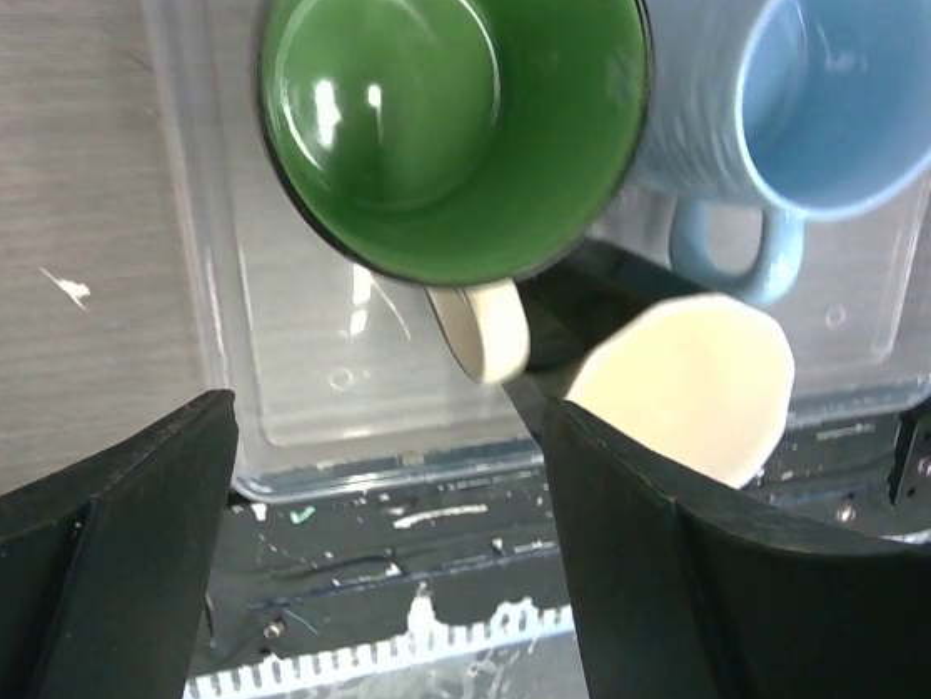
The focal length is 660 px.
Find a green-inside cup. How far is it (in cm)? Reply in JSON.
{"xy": [454, 79], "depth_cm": 24.8}
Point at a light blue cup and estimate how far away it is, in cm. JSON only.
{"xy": [791, 105], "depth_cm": 27.2}
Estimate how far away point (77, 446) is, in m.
0.290
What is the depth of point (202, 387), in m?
0.292
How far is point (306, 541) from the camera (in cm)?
33.2
